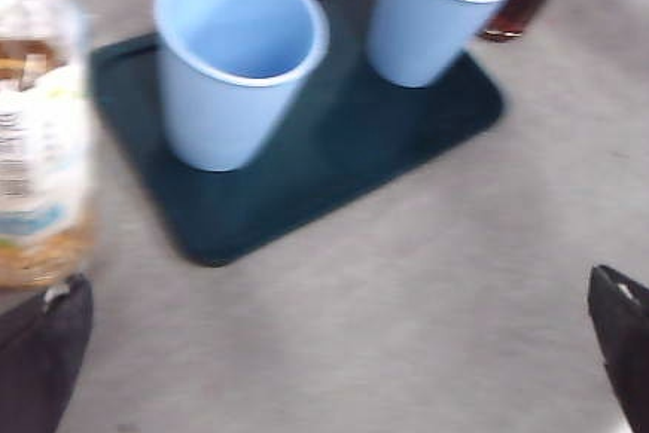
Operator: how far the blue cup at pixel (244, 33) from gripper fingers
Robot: 11.3 inches
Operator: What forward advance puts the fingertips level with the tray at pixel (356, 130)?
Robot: 12.7 inches
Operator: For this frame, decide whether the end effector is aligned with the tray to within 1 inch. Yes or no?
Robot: No
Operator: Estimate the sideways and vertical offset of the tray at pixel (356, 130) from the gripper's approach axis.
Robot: 0.3 inches right / 3.6 inches down
